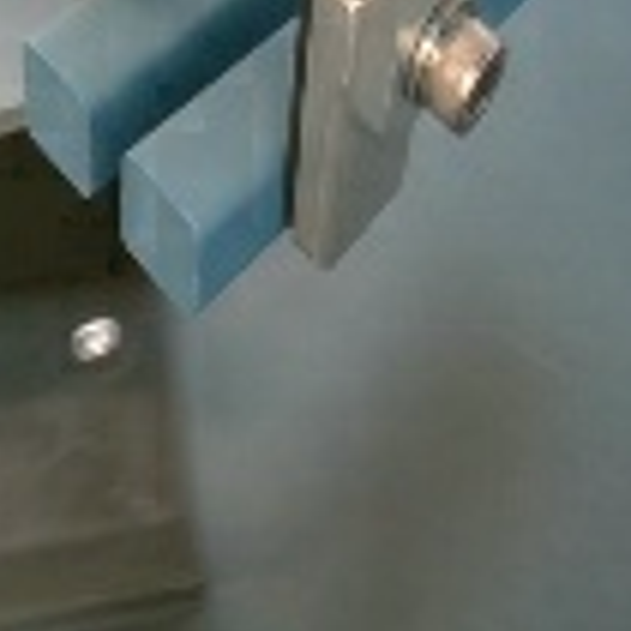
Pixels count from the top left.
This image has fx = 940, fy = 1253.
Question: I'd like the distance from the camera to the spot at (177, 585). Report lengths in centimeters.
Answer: about 22.4 cm

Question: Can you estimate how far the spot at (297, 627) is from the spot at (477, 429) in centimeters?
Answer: about 7.3 cm

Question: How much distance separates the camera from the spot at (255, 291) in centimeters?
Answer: about 30.6 cm

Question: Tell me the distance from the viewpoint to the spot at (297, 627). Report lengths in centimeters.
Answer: about 26.2 cm

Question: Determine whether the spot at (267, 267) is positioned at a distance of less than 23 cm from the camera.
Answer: nope

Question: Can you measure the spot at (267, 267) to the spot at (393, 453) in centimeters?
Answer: about 6.2 cm

